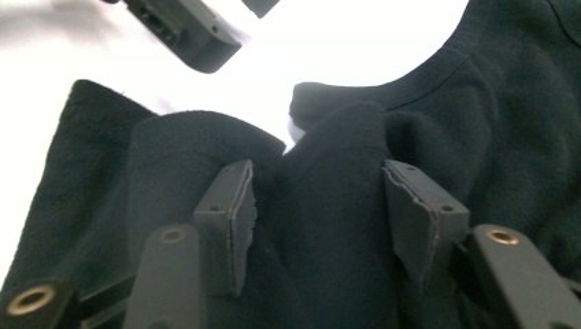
1. Pick the nearer of the spot at (x=343, y=181) and the spot at (x=217, y=269).
The spot at (x=217, y=269).
2. Kindly provide the distance between the spot at (x=343, y=181) and the spot at (x=217, y=269).
4.7 centimetres.
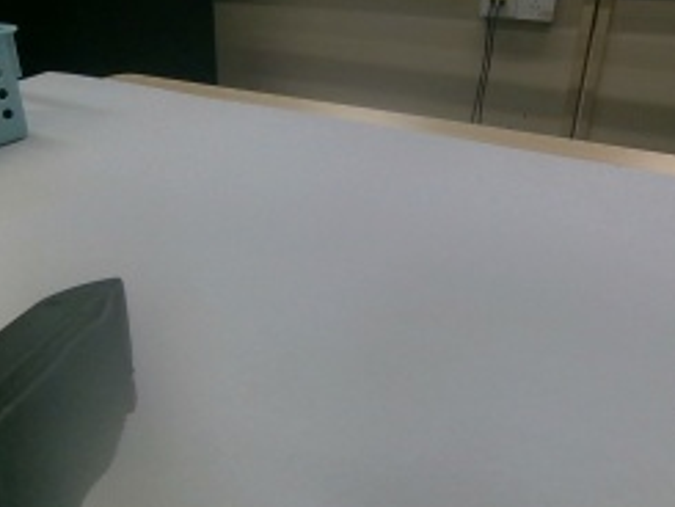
3. Pick the nearer of the spot at (x=613, y=433) and the spot at (x=599, y=61).
The spot at (x=613, y=433).
4. Kindly provide the distance between the spot at (x=373, y=345) and the spot at (x=599, y=61).
139.6 centimetres.
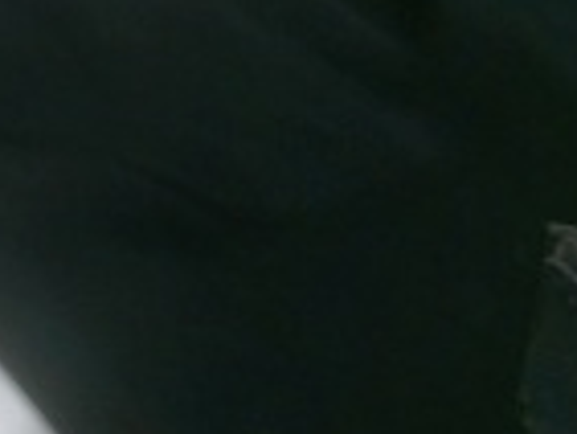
5. Kindly provide the distance between the spot at (x=313, y=382) and the spot at (x=214, y=223).
3.9 centimetres.
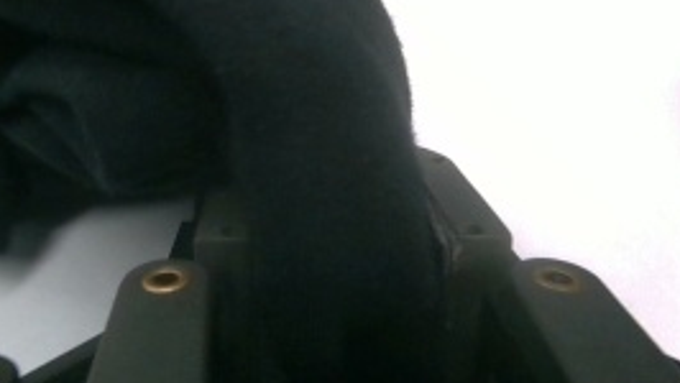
6. Kindly provide the distance between the spot at (x=648, y=31) and the spot at (x=356, y=185).
21.6 centimetres.
